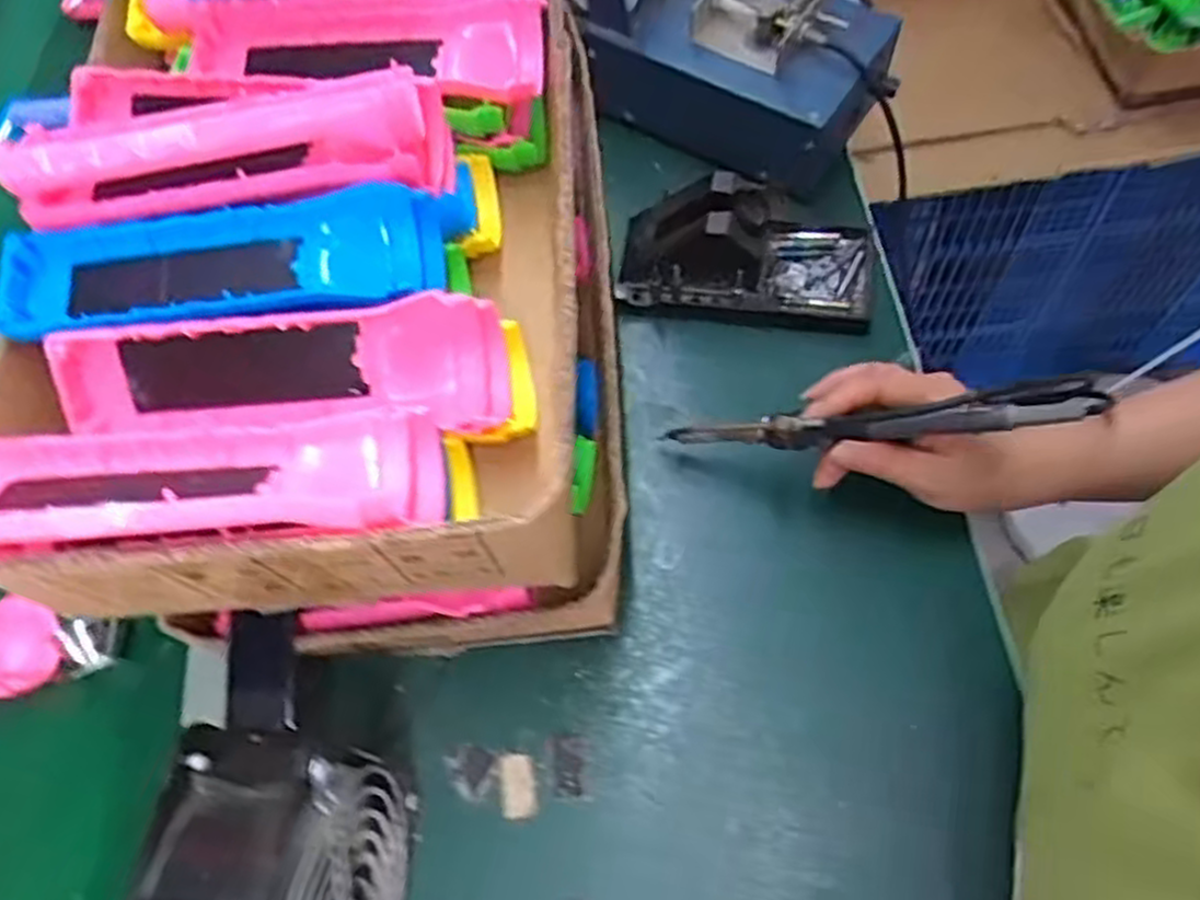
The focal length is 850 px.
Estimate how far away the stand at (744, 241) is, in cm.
52.2
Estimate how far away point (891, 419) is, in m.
0.419
